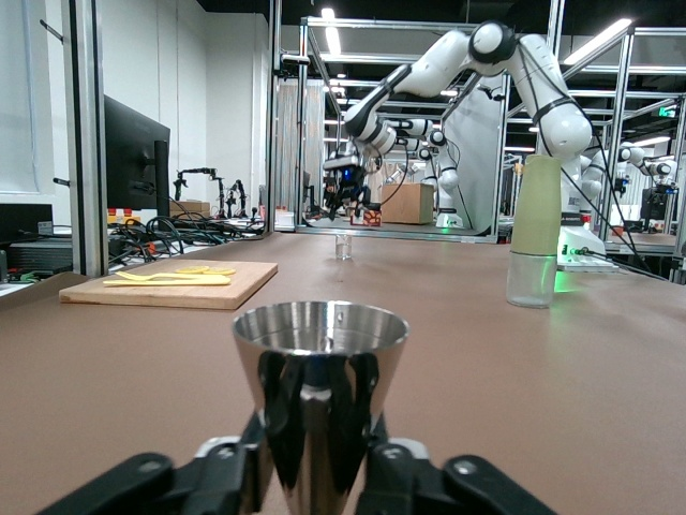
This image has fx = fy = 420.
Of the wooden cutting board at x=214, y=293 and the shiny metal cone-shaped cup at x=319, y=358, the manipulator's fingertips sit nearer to the shiny metal cone-shaped cup.
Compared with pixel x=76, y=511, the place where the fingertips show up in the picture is higher.
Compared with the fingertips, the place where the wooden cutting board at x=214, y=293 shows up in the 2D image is higher.
